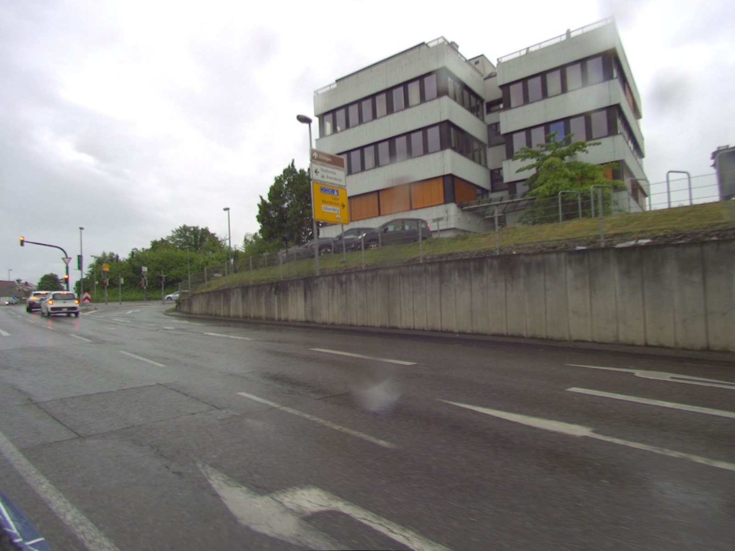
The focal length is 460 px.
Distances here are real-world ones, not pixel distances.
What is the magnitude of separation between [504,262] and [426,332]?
9.94 ft

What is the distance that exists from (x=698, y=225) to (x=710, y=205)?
1.23 meters

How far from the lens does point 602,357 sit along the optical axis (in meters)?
9.10

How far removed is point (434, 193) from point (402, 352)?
52.6 ft

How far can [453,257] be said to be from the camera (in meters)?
13.1

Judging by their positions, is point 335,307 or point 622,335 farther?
point 335,307

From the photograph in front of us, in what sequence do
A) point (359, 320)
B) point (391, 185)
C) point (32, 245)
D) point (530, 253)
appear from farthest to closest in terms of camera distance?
point (32, 245)
point (391, 185)
point (359, 320)
point (530, 253)

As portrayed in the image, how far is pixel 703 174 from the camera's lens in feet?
28.2

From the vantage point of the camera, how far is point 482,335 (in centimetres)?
1183

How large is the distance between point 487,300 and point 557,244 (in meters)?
2.13

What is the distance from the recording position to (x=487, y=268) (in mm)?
11677

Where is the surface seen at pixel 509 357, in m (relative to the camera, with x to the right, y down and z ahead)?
(3.44, 1.91, 11.14)

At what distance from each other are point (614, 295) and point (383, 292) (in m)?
6.68

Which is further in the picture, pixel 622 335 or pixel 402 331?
pixel 402 331

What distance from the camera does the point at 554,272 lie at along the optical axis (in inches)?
413

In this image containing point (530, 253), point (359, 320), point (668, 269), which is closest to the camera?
point (668, 269)

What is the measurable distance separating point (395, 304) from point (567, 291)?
520 cm

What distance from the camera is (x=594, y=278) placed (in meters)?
9.89

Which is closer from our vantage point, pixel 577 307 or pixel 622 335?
pixel 622 335

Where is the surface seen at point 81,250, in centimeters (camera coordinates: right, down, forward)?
(-2975, -249, 4719)

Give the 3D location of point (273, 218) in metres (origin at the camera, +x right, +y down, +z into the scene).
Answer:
(-7.84, -4.57, 37.89)

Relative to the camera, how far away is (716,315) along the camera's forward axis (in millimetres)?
8331

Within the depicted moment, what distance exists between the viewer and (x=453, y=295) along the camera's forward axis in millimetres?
12472
